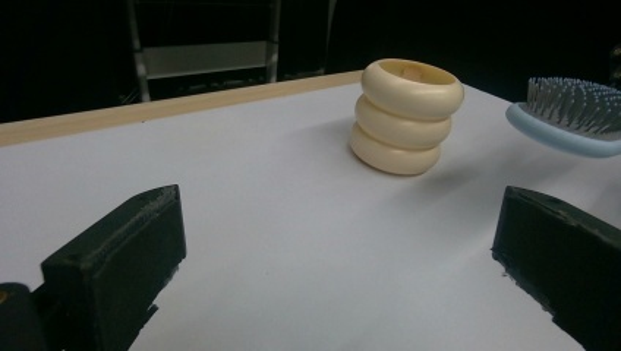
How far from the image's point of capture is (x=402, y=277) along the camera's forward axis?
23.3cm

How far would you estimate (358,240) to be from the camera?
0.843 feet

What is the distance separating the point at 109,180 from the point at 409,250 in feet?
0.858

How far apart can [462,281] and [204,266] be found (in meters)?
0.189

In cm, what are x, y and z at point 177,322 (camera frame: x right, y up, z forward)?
(-7.7, -8.6, 18.4)

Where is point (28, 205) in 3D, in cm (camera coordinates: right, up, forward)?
(-21.5, -2.3, 24.0)

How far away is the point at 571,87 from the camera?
8.83 inches

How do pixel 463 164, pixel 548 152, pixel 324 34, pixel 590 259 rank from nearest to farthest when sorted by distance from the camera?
pixel 590 259 → pixel 463 164 → pixel 548 152 → pixel 324 34

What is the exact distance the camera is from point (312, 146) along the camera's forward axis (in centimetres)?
36.5

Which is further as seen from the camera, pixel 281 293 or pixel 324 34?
pixel 324 34

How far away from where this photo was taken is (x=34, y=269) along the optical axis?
199 millimetres

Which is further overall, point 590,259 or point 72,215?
point 72,215

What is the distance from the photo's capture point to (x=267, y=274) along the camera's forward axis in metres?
0.220

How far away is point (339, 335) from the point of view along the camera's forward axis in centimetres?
19.1

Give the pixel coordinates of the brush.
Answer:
(577, 116)

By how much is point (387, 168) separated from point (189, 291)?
21.8cm

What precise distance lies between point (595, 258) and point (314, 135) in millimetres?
337

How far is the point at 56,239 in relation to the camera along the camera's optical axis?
21.9cm
